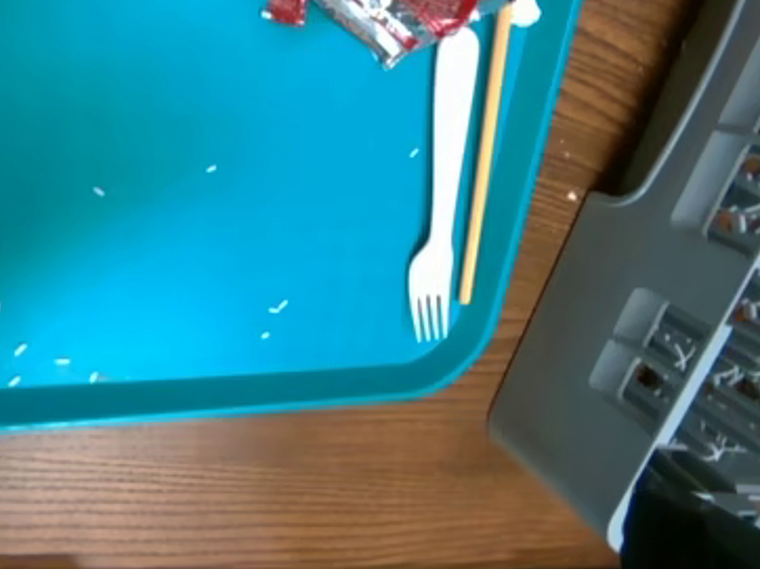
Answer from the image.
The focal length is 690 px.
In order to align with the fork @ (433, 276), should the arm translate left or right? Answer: right
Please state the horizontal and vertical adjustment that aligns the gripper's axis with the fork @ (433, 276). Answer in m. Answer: 0.069 right / 0.092 down
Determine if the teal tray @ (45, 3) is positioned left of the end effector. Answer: Yes.
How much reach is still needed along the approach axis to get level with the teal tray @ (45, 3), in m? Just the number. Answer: 0.203
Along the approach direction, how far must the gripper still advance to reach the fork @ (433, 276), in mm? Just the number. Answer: 250
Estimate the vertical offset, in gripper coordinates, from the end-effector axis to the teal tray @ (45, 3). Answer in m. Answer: 0.048 up
